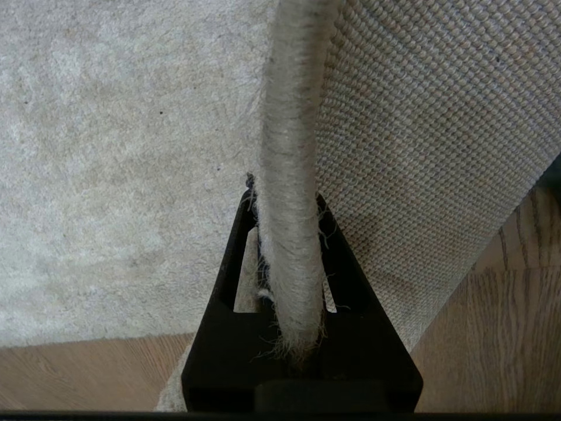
The rug at <49, 176> and pixel <165, 66> sit about 0.150 m from each other.
Pixel <178, 176> and pixel <4, 60> sit about 0.148 m from each other.
Pixel <152, 223> and pixel <204, 166> sit about 0.080 m from each other.
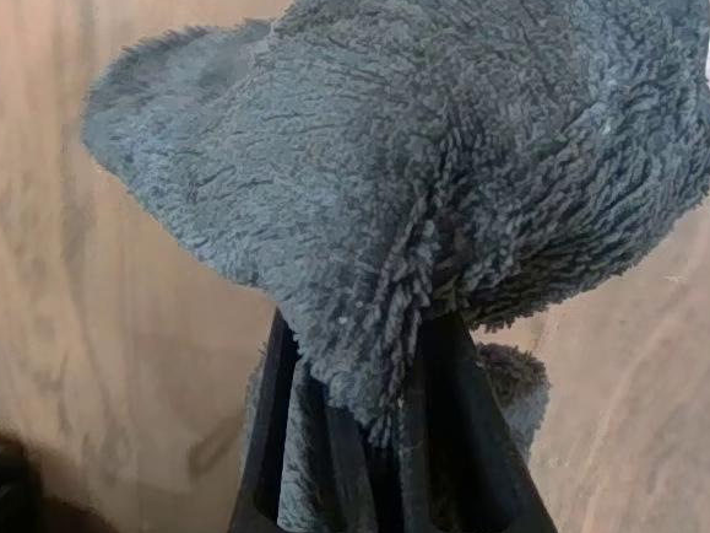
Pixel <190, 477> and pixel <27, 328> sit about 0.160 m from each other.
Pixel <633, 510> and pixel <92, 364> sit about 0.379 m from each other.
Pixel <15, 414> and pixel <109, 246> sit about 0.176 m from each other.
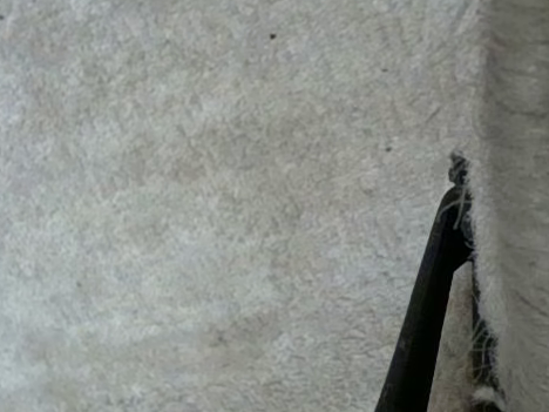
Pixel <182, 294> and pixel <150, 4> sit about 0.139 m from each other.
The rug at <54, 99> and pixel <446, 59> sit about 0.161 m from each other.
Pixel <156, 262> and pixel <264, 123> sit about 0.097 m from each other.
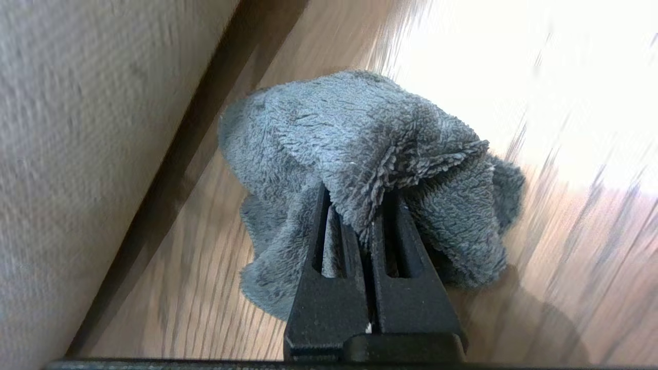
Pixel <135, 167> and pixel <167, 119> sit about 0.034 m from each other.
Pixel <111, 46> and pixel <409, 16> sit about 0.121 m from each other.
Pixel <235, 235> and pixel <227, 262> sit about 0.021 m from each other.
